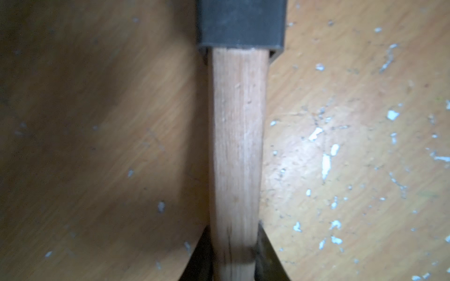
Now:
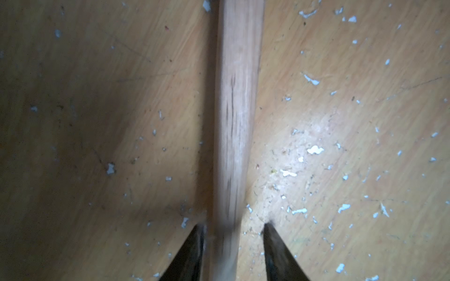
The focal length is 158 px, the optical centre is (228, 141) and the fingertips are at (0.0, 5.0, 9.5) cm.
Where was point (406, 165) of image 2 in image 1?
out of view
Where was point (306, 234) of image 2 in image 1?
[435, 188]
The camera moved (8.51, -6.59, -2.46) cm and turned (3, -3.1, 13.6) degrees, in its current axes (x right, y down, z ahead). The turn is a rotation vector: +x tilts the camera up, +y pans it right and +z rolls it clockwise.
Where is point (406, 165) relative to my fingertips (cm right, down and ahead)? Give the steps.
Match in image 1: out of view, so can't triangulate
Depth by eye ~ 11.9 cm
Right of the camera = (x - centre x) * depth / focal length = (406 - 228) * 11.9 / 158 = 13.4 cm
Down from the camera = (y - centre y) * depth / focal length = (165 - 141) * 11.9 / 158 = 1.8 cm
From the fingertips = (right, down, depth) - fingertips = (13.4, 1.8, 11.9) - (0.0, 5.0, 9.5) = (13.4, -3.2, 2.4) cm
Is that point where the fingertips would close? no
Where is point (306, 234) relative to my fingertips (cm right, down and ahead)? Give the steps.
Match in image 1: (435, 188)
Lens distortion: small
With the camera's turn undone = (435, 188) rotated by (-3, 3.1, -13.6) degrees = (469, 145)
Shift in x = 469 - 306 = 163 px
Pixels from centre = 469 - 228 = 241 px
Depth = (focal length * move right - pixels from centre * move ahead) / shift = (158 * 8.51 - 241 * (-2.46)) / 163 = (1344.58 - (-592.86)) / 163 = 1937.44 / 163 = 11.9 cm
Right of the camera ~ 5.8 cm
Down from the camera ~ 6.7 cm
From the fingertips = (right, down, depth) - fingertips = (5.8, 6.7, 11.9) - (0.0, 5.0, 9.5) = (5.8, 1.7, 2.4) cm
Is that point where the fingertips would close? no
